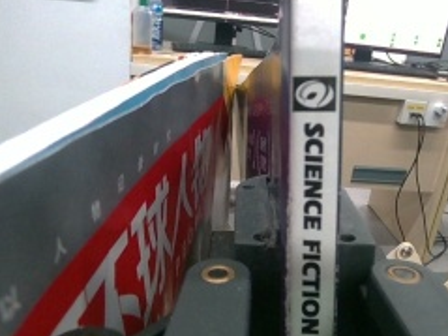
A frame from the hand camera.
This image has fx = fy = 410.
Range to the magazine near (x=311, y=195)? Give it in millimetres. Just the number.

65

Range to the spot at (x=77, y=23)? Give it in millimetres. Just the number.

1301

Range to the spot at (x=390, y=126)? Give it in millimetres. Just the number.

1476

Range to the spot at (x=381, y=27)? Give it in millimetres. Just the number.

1710

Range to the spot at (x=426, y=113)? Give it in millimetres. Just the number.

1449

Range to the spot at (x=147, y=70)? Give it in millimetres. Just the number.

1340

